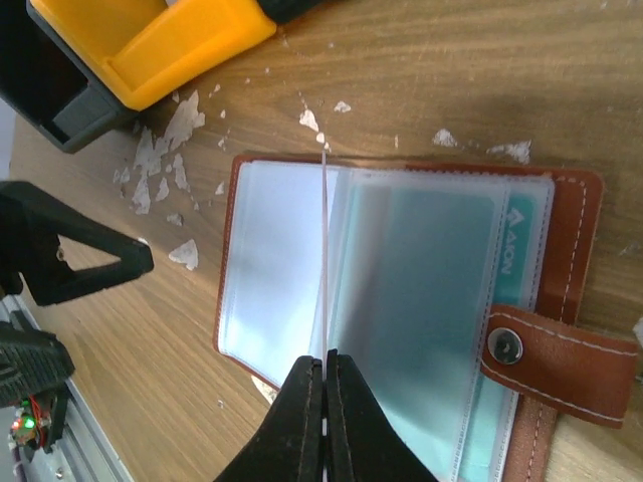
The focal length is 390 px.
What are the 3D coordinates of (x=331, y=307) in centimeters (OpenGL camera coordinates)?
(0.3, -2.5, -15.1)

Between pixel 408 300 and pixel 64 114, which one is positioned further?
pixel 64 114

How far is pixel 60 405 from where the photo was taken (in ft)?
1.197

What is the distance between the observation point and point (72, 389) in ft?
1.186

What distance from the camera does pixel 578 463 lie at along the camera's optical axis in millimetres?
106

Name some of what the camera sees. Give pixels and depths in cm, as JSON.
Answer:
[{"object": "teal credit card", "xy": [442, 281], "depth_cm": 12.0}]

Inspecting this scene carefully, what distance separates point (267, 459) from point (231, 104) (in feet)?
0.649

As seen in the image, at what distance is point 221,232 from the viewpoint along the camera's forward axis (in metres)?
0.217

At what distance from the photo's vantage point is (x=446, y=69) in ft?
0.444

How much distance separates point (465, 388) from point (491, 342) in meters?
0.017

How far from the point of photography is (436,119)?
0.137 m

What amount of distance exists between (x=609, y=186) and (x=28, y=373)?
0.611ft

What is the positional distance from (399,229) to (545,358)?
0.185 ft

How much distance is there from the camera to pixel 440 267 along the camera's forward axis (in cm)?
12.1

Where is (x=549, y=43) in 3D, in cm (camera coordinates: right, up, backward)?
(6.7, 5.9, -11.5)

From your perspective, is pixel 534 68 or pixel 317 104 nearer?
pixel 534 68

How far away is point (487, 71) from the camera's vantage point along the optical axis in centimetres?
12.6

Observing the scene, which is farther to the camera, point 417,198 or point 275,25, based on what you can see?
point 275,25
